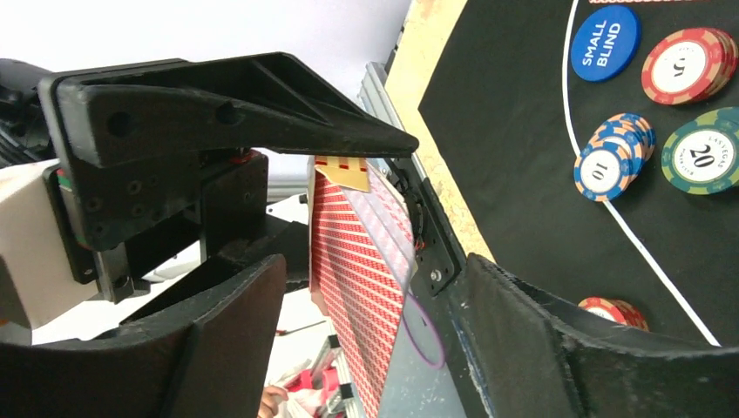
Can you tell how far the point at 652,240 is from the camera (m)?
about 0.240 metres
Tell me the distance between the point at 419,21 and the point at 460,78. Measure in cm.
about 13.2 centimetres
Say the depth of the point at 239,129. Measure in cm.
about 13.3 centimetres
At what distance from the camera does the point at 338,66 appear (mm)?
about 631 millimetres
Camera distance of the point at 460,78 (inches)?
about 16.3 inches
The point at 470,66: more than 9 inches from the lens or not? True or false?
true
